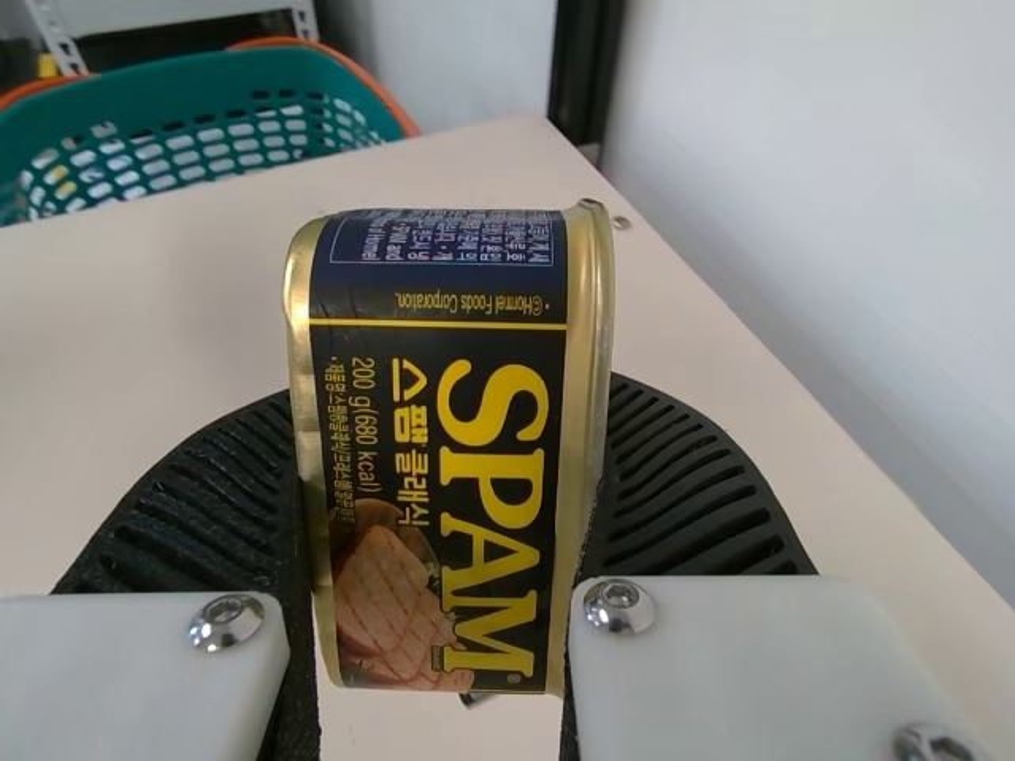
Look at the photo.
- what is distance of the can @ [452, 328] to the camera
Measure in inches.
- 3.3 inches
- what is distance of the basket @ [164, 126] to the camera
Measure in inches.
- 24.7 inches
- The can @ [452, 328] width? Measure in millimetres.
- 45 millimetres
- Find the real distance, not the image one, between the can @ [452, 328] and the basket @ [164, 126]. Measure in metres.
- 0.690 metres
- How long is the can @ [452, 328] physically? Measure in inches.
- 3.1 inches
